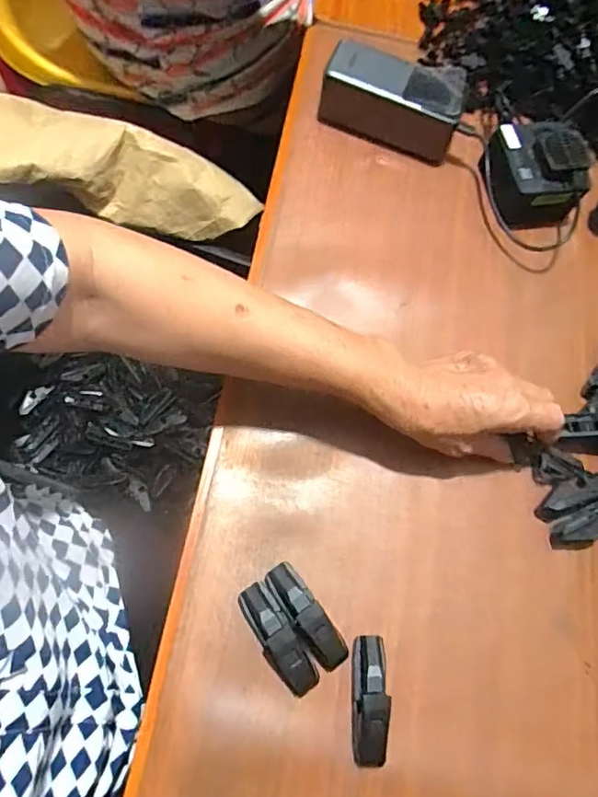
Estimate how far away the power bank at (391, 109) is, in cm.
51.8
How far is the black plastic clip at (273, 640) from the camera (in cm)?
35.6
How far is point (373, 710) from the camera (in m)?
0.34
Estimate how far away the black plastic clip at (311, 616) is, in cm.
36.2
